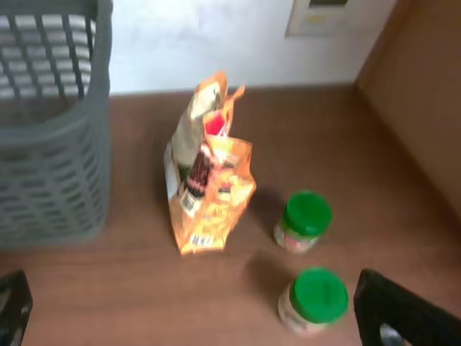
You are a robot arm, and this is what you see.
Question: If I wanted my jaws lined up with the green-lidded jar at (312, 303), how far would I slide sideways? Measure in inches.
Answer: right by 5.4

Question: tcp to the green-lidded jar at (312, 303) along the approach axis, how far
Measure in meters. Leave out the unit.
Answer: 0.202

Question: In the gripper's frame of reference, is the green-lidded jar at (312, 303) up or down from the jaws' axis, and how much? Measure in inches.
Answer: down by 8.9

